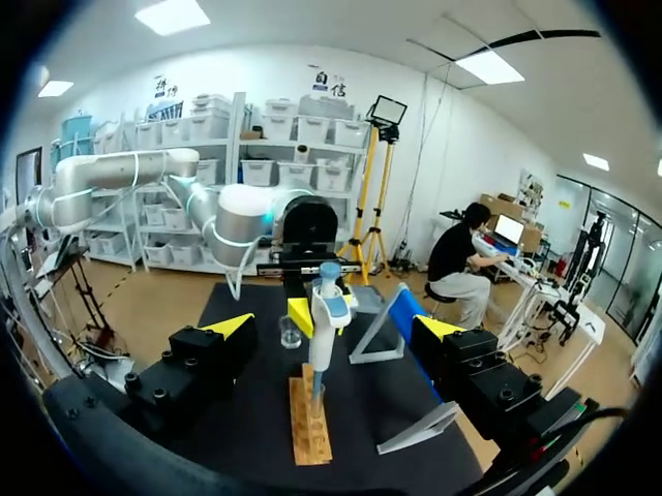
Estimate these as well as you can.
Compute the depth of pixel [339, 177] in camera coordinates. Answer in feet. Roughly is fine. 6
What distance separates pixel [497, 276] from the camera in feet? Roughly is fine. 8
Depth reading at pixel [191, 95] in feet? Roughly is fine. 5
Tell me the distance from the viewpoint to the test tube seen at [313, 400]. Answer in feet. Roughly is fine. 1
